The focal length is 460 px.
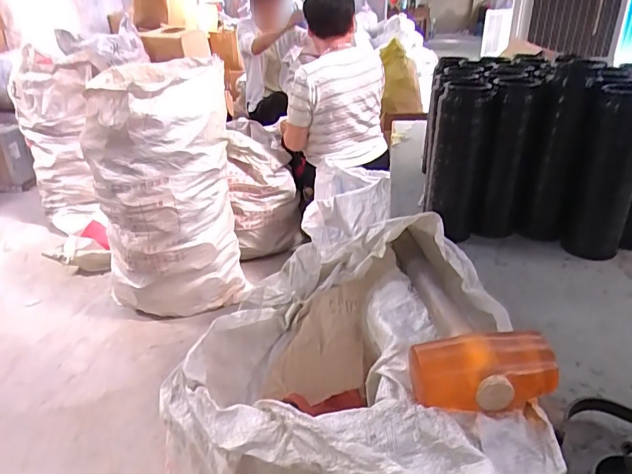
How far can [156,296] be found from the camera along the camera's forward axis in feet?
5.222

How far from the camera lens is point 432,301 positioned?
46.5cm

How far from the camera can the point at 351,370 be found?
33.48 inches

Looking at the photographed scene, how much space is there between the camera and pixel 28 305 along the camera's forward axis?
1.792 meters

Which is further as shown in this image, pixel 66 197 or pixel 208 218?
pixel 66 197

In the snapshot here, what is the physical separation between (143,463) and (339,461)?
102.8 centimetres

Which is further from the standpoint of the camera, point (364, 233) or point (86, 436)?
point (86, 436)

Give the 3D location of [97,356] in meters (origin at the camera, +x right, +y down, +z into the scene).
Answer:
(-0.707, 0.387, 1.499)

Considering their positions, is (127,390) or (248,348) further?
(127,390)

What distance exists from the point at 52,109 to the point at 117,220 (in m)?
1.061

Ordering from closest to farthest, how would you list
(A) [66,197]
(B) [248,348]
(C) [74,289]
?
(B) [248,348], (C) [74,289], (A) [66,197]

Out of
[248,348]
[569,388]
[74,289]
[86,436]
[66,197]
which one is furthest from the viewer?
[66,197]

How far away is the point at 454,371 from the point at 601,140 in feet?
1.139

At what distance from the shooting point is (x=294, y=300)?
597 millimetres

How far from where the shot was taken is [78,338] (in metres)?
1.598

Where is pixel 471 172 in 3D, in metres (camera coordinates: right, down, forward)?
(0.200, -0.084, 0.598)

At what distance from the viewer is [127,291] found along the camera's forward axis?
5.270ft

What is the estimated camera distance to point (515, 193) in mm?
614

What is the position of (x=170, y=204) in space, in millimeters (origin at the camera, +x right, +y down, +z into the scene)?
(-458, -104, 1460)

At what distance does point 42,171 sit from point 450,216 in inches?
94.53

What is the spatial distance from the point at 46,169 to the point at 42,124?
247mm

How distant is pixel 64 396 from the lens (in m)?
1.380

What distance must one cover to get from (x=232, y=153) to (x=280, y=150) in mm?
337
